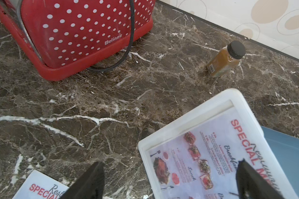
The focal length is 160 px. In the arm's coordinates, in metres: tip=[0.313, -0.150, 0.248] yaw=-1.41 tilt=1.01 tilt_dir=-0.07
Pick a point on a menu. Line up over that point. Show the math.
Menu: at (205, 167)
Spot straight below the gripper: (124, 171)
Offset right in the image ~ 0.085 m
Offset up in the image ~ 0.004 m
Image right, in the arm's axes = (cos(yaw), sin(yaw)) = (cos(-1.41), sin(-1.41)) = (0.160, -0.987)
Image up, in the arm's axes = (-sin(yaw), cos(yaw)) = (0.987, 0.160)
Move = offset right * image right + offset up * image up = 0.085 * (0.160, -0.987) + 0.004 * (0.987, 0.160) = (0.018, -0.083) m
Target = tip + move = (0.313, -0.150) + (0.018, -0.083) = (0.331, -0.233) m
Distance to move = sqrt(0.018**2 + (-0.083)**2) = 0.085 m
Lined up before moving (within 0.02 m)? 0.085 >= 0.02, so no
